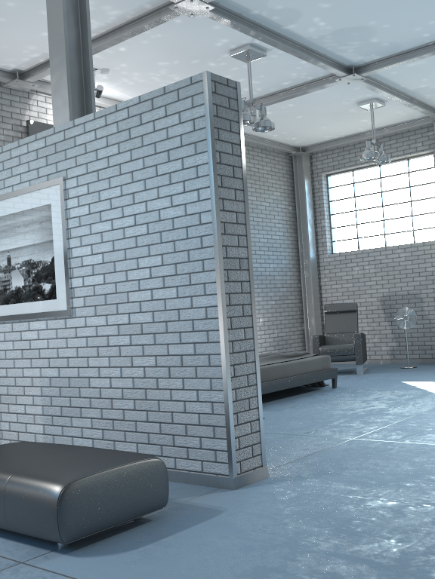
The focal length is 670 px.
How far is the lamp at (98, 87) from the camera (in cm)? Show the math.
Opposite edges: (97, 68), (98, 98)
Actual size ≈ 35.4 cm
Size in the image = √((98 - 97)² + (98 - 68)²) = 30 px
Distance from the camera = focal length × actual size / size in the image = 670 × 35.4 / 30 = 790.6 cm
